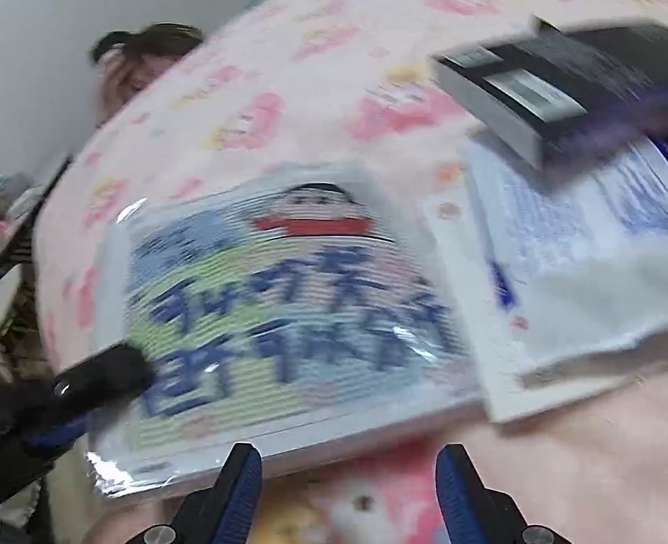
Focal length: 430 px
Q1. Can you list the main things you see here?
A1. I can see a plastic-wrapped package with a cartoon face and large writing, a dark box, some white packets, a patterned cloth, black gripper fingers and part of a person in the background.

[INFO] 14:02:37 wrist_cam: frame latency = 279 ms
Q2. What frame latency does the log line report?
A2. The log line reports a frame latency of 279 ms.

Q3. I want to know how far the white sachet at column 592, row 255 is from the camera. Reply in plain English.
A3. The depth is 132 mm.

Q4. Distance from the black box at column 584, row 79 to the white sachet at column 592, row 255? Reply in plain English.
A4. It comes to 91 mm.

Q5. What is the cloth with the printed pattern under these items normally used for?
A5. A cloth like that is normally used to cover a surface such as a table or bed.

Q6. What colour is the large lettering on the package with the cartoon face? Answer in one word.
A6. Blue

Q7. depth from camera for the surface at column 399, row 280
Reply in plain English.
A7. About 170 mm.

